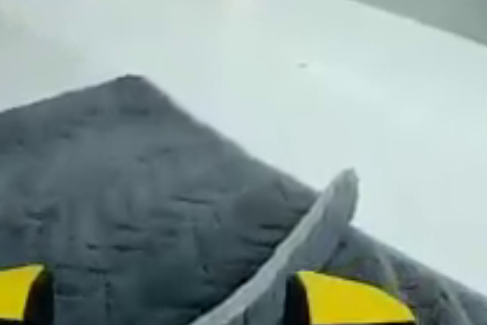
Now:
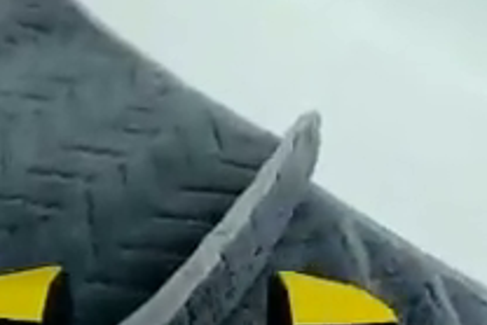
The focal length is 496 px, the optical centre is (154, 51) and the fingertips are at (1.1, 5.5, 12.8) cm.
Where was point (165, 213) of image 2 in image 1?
[249, 243]
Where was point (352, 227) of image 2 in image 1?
[385, 256]
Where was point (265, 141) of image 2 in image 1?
[315, 195]
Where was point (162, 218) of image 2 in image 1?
[248, 246]
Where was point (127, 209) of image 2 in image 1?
[222, 242]
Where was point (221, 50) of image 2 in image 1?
[278, 131]
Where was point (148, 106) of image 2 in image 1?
[229, 171]
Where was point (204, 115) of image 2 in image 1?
[272, 178]
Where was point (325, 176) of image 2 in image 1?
[364, 224]
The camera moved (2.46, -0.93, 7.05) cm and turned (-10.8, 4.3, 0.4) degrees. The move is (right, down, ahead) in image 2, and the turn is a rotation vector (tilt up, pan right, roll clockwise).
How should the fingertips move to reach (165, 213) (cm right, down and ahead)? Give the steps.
Same point in image 1: (249, 243)
Lens distortion: too large to triangulate
Estimated depth ≈ 16.4 cm
Right of the camera ≈ 0.4 cm
Down from the camera ≈ 5.6 cm
From the fingertips = (right, down, depth) - fingertips = (0.4, 5.6, 16.4) - (1.1, 5.5, 12.8) = (-0.7, 0.1, 3.6) cm
If I closed now, would that point be between the fingertips? no
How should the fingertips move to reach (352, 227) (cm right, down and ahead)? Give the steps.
Same point in image 1: (385, 256)
Lens distortion: too large to triangulate
Estimated depth ≈ 18.0 cm
Right of the camera ≈ 8.0 cm
Down from the camera ≈ 7.1 cm
From the fingertips = (right, down, depth) - fingertips = (8.0, 7.1, 18.0) - (1.1, 5.5, 12.8) = (6.9, 1.6, 5.2) cm
If I closed now, would that point be between the fingertips? no
